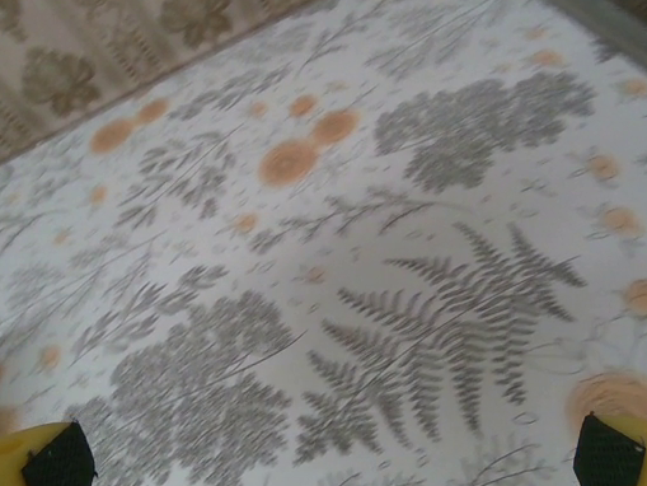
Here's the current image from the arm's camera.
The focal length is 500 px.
**Question:** What depth would a depth sensor at the camera report for the point at [544, 118], in m? No need to be exact. Format: JSON
**Answer:** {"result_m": 0.29}

**Question:** Distance of the point at [548, 363] relative to the point at [544, 118], in m? No need to be exact. Format: JSON
**Answer:** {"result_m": 0.15}

**Question:** What depth would a depth sensor at the camera report for the point at [614, 321], in m? No need to be exact. Format: JSON
**Answer:** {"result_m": 0.22}

**Question:** Which is at less depth: the point at [254, 13] or the point at [548, 363]? Format: JSON
**Answer:** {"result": "point at [548, 363]"}

**Question:** camera to the point at [107, 143] distance pls
In m, please. No need to be exact. Format: JSON
**Answer:** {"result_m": 0.42}

